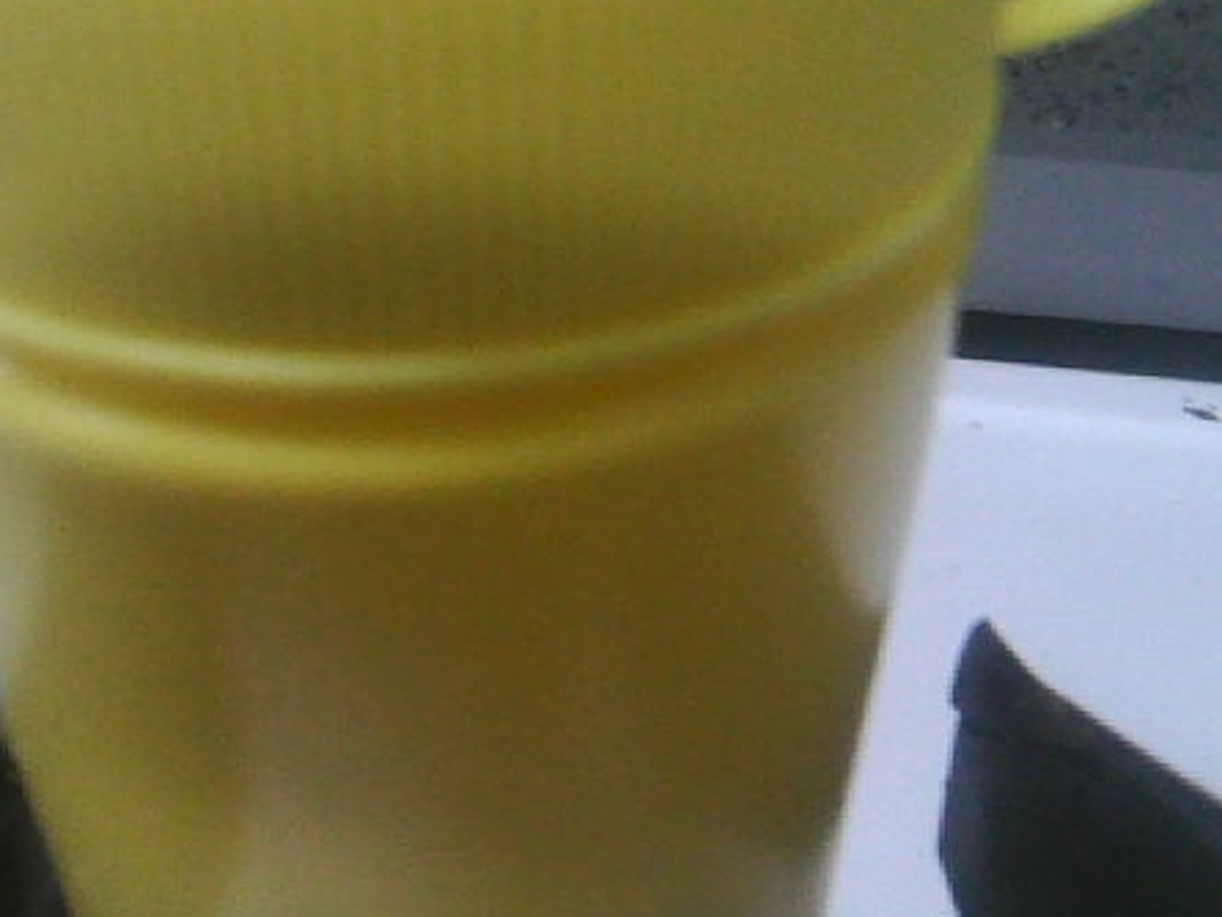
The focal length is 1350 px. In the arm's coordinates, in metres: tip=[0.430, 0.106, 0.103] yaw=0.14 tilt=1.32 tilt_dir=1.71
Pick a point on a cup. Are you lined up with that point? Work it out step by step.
Cup: pixel (402, 221)
Spot straight below the gripper: (504, 786)
Offset right in the picture ≈ -0.004 m
Offset up in the picture ≈ -0.011 m (measured parallel to the ground, though from here the point appears above the landing spot)
Picture right, in the arm's axes = (cos(yaw), sin(yaw)) = (cos(0.14), sin(0.14)) = (0.990, 0.140)
Picture up, in the arm's axes = (-sin(yaw), cos(yaw)) = (-0.140, 0.990)
Move = offset right × picture right + offset up × picture up = -0.004 × (0.990, 0.140) + (-0.011) × (-0.140, 0.990) = (-0.002, -0.011) m
Target = tip + move = (0.430, 0.106) + (-0.002, -0.011) = (0.428, 0.095) m
Distance to move = √((-0.002)² + (-0.011)²) = 0.011 m
Lined up (within 0.02 m)? 0.011 < 0.02, so yes
